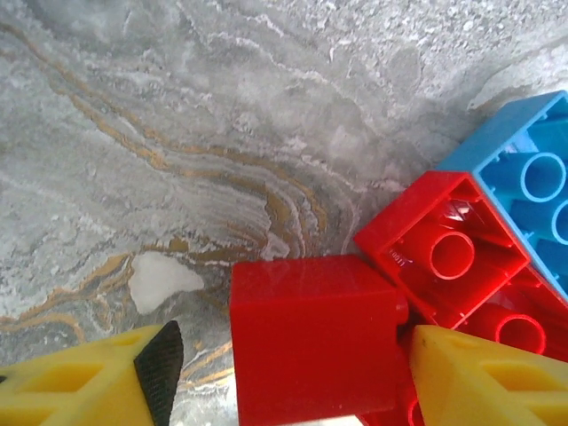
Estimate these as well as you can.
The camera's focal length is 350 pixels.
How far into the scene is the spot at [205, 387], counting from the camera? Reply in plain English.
That's 11 centimetres.

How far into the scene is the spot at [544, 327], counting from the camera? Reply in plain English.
That's 10 centimetres.

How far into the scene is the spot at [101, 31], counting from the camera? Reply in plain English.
That's 9 centimetres.

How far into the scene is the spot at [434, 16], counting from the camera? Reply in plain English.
That's 10 centimetres.

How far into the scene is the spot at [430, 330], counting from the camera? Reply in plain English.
That's 8 centimetres.

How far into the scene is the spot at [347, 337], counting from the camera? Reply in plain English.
That's 8 centimetres.

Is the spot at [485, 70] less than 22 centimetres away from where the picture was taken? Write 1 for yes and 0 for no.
1

